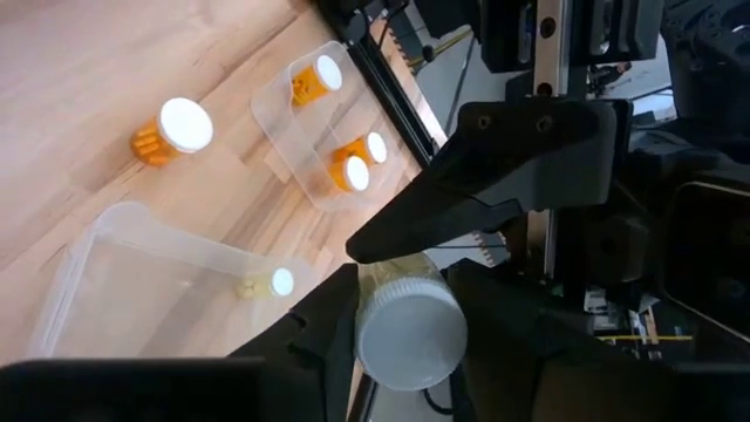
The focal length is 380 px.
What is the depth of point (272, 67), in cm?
52.4
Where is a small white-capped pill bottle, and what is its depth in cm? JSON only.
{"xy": [410, 332], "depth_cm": 9.1}
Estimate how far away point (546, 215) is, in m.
0.15
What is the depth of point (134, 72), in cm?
36.4
